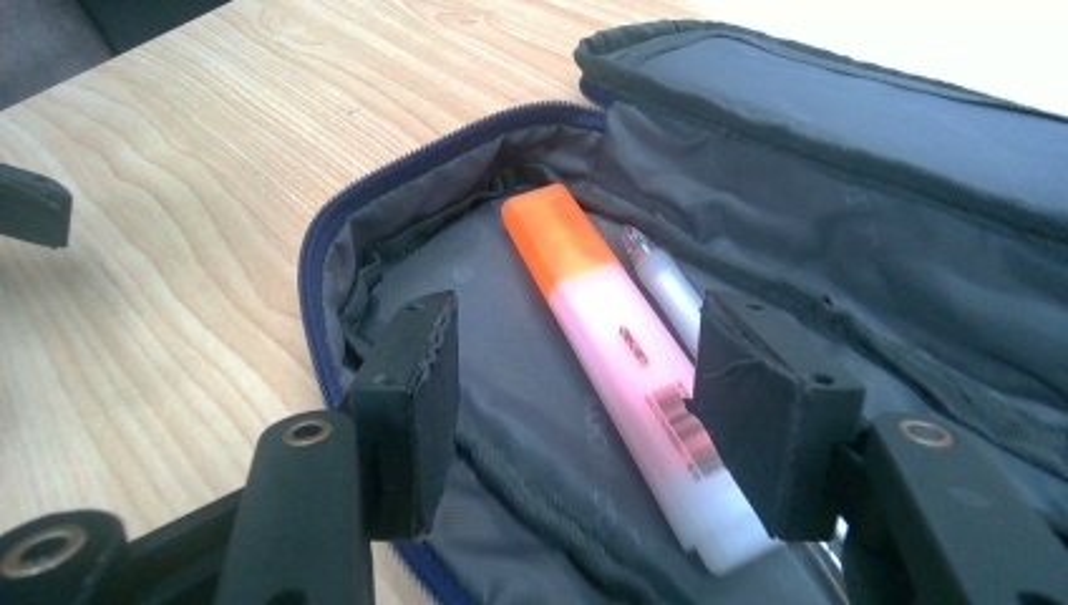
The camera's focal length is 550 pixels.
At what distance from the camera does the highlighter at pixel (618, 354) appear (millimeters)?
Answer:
143 millimeters.
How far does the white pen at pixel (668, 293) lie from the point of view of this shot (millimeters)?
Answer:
161 millimeters.
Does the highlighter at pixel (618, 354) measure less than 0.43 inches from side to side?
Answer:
No.
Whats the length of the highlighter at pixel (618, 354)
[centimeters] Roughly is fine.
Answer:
12 centimeters.
